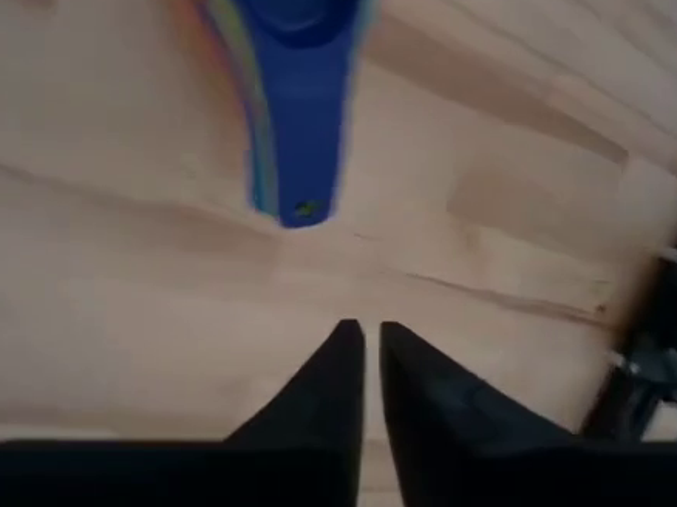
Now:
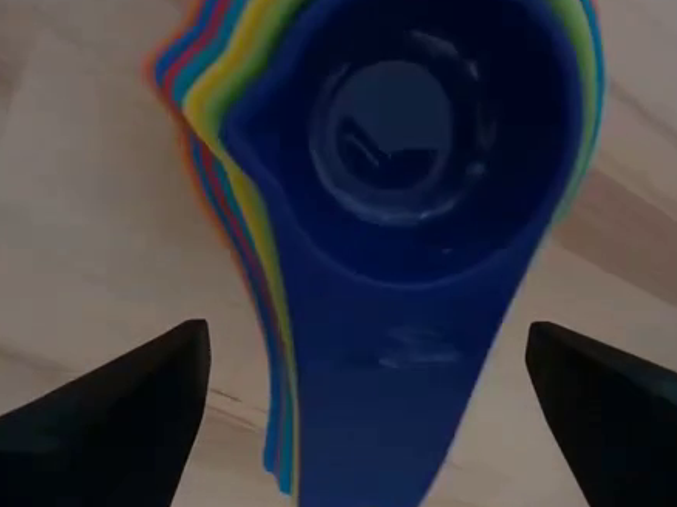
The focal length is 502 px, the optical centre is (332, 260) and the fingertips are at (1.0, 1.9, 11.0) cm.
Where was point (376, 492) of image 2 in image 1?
[309, 184]
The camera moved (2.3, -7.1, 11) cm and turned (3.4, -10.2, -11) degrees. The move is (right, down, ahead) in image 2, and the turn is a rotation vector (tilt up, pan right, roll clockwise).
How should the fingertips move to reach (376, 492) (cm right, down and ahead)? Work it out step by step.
Same point in image 1: (309, 184)
Lens distortion: small
Without the rotation = (309, 184) rotated by (-3.4, 10.2, 11) degrees = (410, 219)
Shift in y = 219 − 492 = -273 px
Pixels from centre = 219 − 260 = -41 px
Depth = (focal length × move down − pixels from centre × move ahead) / shift = (502 × (-7.1) − (-41) × 11) / (-273) = (-3564.2 − (-451)) / (-273) = -3113.2 / (-273) = 11.4 cm
Right of the camera = (x − centre x) × depth / focal length = (376 − 332) × 11.4 / 502 = 1.0 cm
Down from the camera = (y − centre y) × depth / focal length = (492 − 260) × 11.4 / 502 = 5.3 cm
From the fingertips = (right, down, depth) − fingertips = (1.0, 5.3, 11.4) − (1.0, 1.9, 11.0) = (0.0, 3.4, 0.4) cm
Would the fingertips close on that exact spot? no
